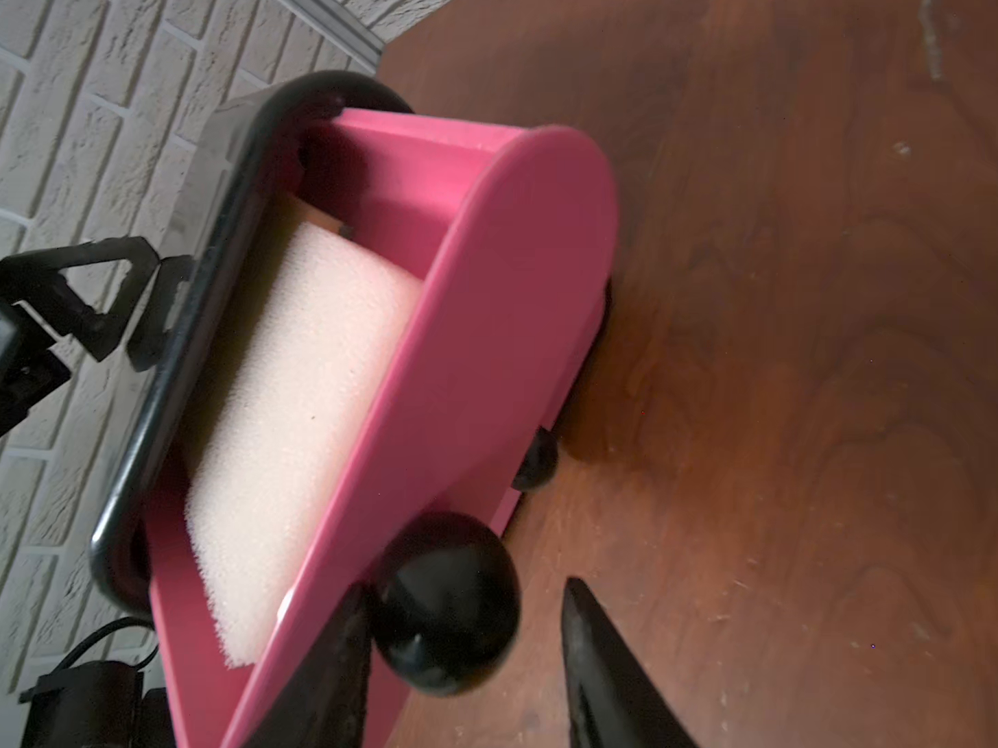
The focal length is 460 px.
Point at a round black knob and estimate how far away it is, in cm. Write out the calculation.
Position in the image: (447, 582)
Opposite edges: (373, 603), (520, 603)
Size in pixels = 520 - 373 = 147 px
Physical size: about 2.7 cm
Distance from the camera = focal length * physical size / size in pixels = 460 * 2.7 / 147 = 8.4 cm
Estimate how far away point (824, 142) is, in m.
0.188
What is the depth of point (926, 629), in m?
0.133
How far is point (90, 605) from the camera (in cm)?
62.1
